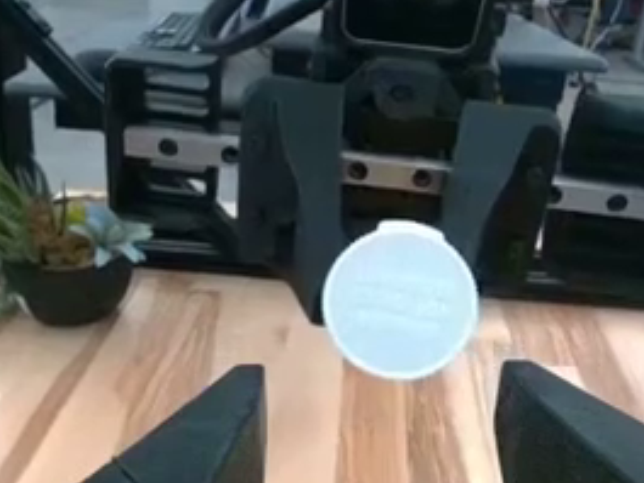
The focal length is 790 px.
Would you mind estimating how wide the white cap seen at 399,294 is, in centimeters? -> 2.6 cm
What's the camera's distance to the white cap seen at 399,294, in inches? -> 5.2 in
